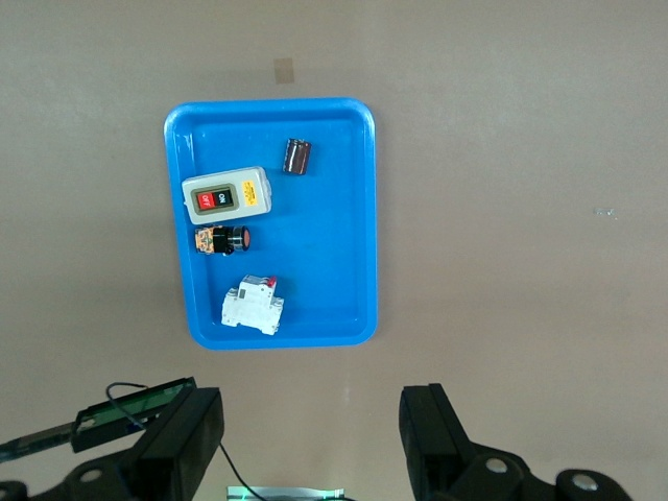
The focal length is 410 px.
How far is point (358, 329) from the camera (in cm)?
57.2
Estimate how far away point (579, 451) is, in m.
0.660
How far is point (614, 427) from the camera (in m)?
0.649
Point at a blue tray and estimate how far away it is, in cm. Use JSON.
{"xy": [314, 240], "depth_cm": 56.7}
